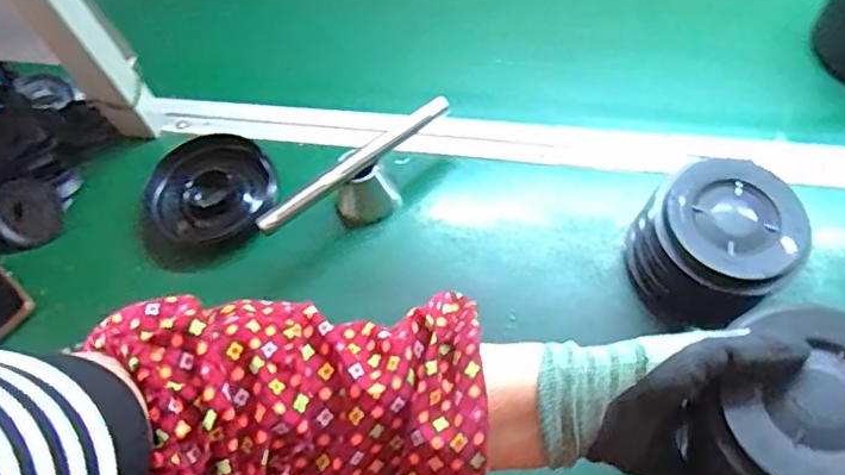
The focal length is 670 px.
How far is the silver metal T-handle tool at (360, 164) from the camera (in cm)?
61.5
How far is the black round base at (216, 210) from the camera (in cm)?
63.6
